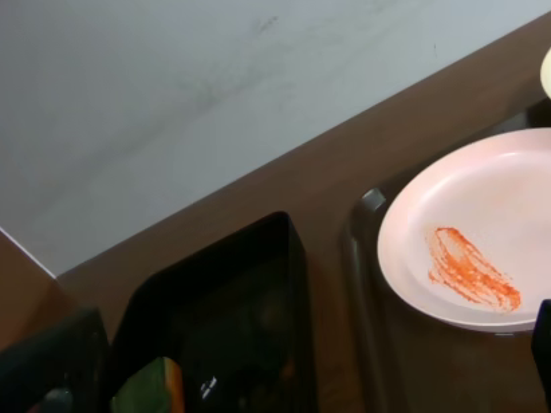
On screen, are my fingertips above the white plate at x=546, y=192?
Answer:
no
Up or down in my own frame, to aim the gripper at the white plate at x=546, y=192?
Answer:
down
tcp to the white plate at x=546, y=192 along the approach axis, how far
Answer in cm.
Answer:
21.6
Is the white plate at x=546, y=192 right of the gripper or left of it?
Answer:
right
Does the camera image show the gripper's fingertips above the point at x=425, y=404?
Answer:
yes
